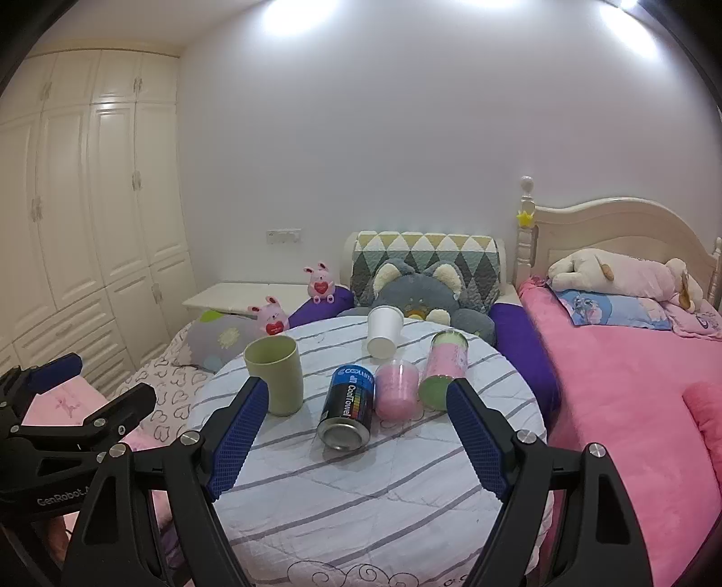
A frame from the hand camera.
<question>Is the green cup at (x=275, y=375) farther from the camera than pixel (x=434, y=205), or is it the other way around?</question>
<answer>Pixel (x=434, y=205).</answer>
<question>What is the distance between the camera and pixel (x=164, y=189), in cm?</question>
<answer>155.3 cm.</answer>
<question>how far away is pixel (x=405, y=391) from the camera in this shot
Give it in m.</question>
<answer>0.349 m.</answer>
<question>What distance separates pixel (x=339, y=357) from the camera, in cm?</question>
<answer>52.1 cm.</answer>
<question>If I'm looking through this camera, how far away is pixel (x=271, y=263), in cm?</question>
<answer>167.8 cm.</answer>
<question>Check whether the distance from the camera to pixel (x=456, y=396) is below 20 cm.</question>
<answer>Yes.</answer>
